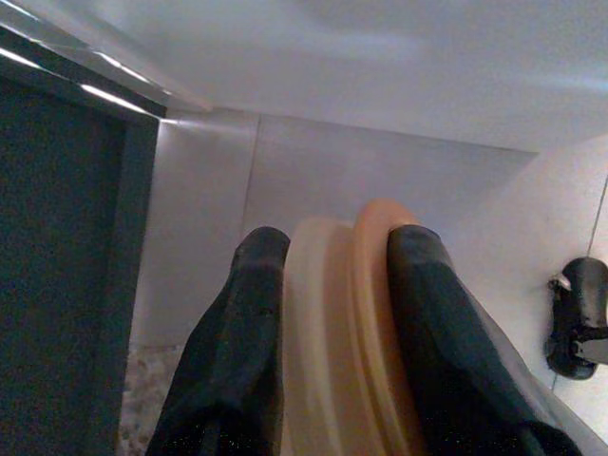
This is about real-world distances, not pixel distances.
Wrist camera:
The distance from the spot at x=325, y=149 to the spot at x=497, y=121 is 28.2 cm.
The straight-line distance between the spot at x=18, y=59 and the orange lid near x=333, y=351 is 50.0 cm.
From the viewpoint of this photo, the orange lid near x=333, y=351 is 6.9 cm away.
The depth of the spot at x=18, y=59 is 40.7 cm.
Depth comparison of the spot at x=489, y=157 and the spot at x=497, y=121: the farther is the spot at x=489, y=157.
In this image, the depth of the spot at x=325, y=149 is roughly 66.1 cm.
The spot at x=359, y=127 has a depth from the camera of 64.6 cm.
